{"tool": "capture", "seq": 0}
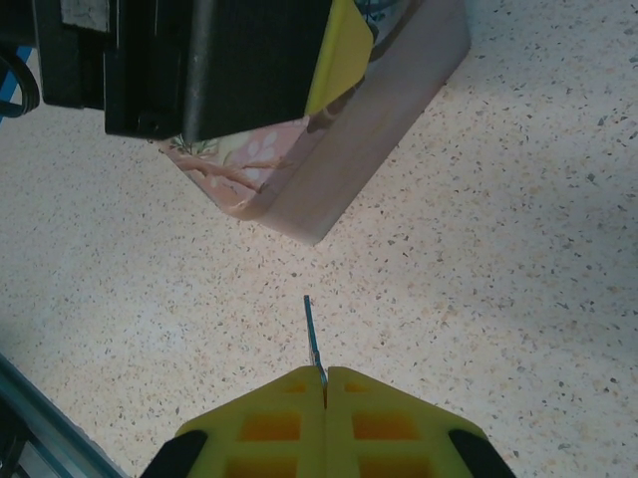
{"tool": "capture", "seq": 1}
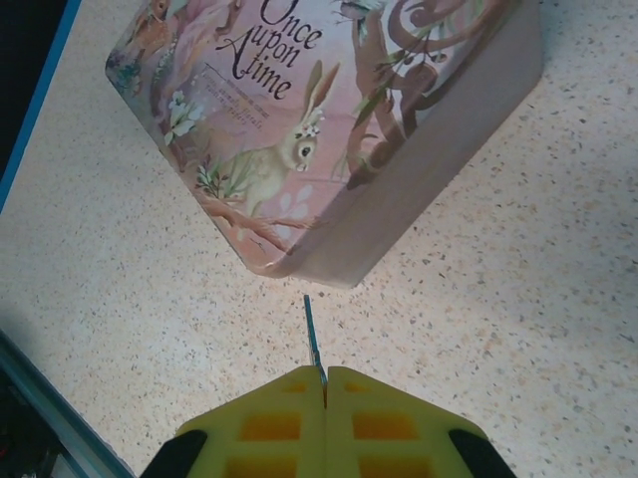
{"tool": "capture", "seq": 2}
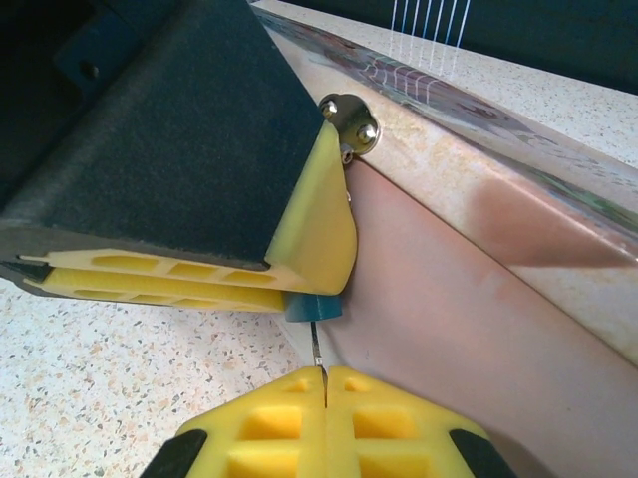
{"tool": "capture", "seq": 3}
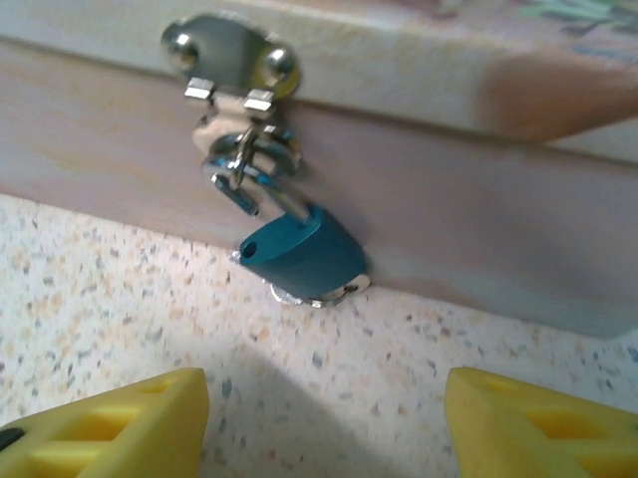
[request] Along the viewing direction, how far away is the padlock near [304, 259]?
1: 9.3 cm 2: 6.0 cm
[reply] 1
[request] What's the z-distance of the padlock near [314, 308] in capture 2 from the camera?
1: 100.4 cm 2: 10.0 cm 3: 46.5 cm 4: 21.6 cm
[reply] 2
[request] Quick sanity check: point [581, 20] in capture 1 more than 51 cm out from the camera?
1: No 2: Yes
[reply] 1
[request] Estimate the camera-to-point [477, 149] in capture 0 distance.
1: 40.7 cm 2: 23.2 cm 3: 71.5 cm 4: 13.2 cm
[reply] 2
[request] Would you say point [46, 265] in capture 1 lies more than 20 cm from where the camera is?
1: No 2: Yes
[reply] 2
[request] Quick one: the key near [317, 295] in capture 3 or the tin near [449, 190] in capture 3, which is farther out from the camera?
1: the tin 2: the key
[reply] 2
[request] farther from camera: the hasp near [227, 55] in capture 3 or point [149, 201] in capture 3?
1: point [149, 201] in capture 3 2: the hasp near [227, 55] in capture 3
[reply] 1
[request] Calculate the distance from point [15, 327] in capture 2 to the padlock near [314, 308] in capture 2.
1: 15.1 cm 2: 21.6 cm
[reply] 2
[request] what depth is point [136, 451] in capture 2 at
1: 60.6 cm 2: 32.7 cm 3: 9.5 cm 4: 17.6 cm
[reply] 4
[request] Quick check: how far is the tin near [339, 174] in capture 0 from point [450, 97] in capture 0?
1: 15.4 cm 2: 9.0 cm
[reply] 2
